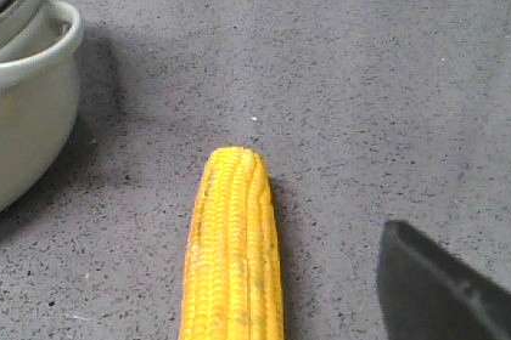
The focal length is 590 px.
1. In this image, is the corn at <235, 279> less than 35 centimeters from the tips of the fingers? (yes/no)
yes
